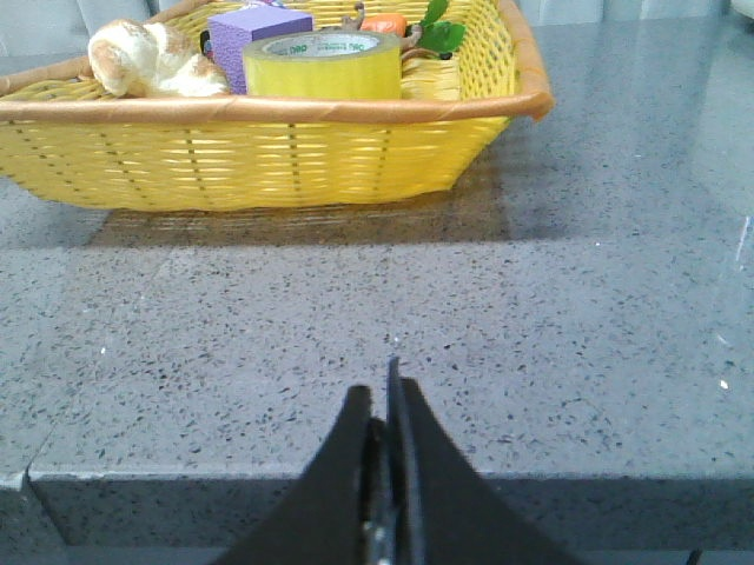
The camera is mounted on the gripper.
**Can you tell me how I should move the hand, sideways, vertically and forward or back, to get to the yellow basket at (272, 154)? Give it in centimetres. Count right and up and forward as positive.**
[-5.0, 2.7, 16.5]

**What's the distance between the gripper's fingertips and the purple block? Give it in centimetres.**
38.6

**Tell the distance of the fingers tips to the bread roll at (143, 61). Give it in centimetres.**
35.9

**Where is the yellow tape roll at (324, 65) vertically relative to where my hand is pointing, in the wrist camera image? Give it in centimetres. Count up as positive.**
6.3

**Q: lateral offset of the yellow tape roll at (324, 65) from the end effector's fingertips. Give it in centimetres. Count right as positive.**
-3.5

**Distance from the jaw tips to the yellow tape roll at (324, 65) along the approach axis? Give it in centimetres.**
28.3

